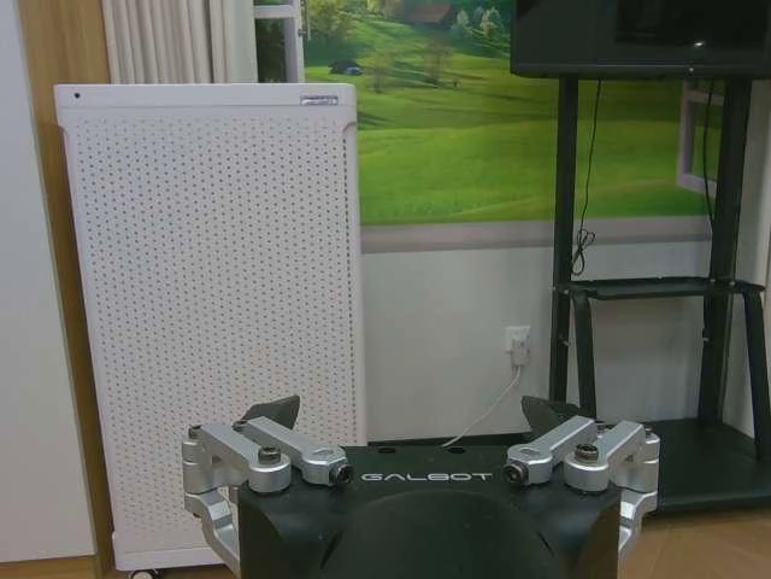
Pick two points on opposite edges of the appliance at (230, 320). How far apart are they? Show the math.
Actual size: about 54.7 cm
Edges: (90, 328), (361, 314)
Size in the image = sqrt((361 - 90)^2 + (328 - 314)^2) = 271 px
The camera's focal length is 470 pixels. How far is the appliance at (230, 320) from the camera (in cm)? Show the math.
Distance from the camera = focal length * actual size / size in the image = 470 * 54.7 / 271 = 94.9 cm
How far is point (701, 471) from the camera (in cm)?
130.5
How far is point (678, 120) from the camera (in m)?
1.479
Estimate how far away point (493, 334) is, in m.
1.561
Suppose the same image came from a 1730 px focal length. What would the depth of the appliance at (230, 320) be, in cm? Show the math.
Distance from the camera = focal length * actual size / size in the image = 1730 * 54.7 / 271 = 349.2 cm
